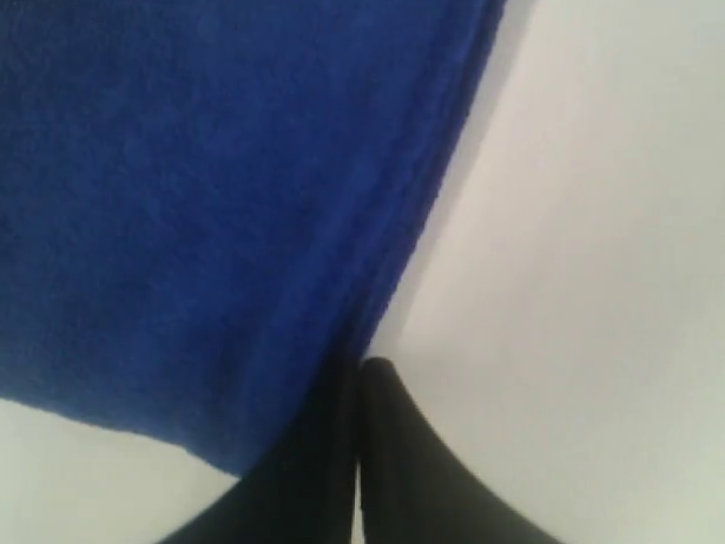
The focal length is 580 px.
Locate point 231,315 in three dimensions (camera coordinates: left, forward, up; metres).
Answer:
(0.027, 0.119, -0.009)

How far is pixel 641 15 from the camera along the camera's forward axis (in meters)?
0.12

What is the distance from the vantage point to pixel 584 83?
118 millimetres

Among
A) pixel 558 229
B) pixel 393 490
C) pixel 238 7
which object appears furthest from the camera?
pixel 558 229

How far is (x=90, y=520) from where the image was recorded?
13.8 cm

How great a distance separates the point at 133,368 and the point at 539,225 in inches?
3.52

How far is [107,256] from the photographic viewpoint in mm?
115

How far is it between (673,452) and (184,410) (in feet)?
0.36

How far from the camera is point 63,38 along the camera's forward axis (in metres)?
0.10

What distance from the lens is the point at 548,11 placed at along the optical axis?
0.11m

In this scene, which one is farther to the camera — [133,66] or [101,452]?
[101,452]

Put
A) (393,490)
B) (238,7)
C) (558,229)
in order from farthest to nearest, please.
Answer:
(558,229)
(238,7)
(393,490)

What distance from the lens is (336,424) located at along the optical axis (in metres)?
0.09

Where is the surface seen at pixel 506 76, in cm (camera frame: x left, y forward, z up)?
(-2.9, 11.7, 4.0)

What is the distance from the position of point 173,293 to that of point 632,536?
0.390 ft

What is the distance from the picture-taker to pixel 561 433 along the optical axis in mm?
135

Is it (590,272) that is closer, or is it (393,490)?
(393,490)

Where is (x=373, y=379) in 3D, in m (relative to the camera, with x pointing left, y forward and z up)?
(-0.002, 0.105, -0.019)

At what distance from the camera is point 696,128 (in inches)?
4.73

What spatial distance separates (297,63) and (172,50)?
0.075ft

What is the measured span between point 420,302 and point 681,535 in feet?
0.28

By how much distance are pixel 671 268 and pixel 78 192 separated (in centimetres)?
12.3
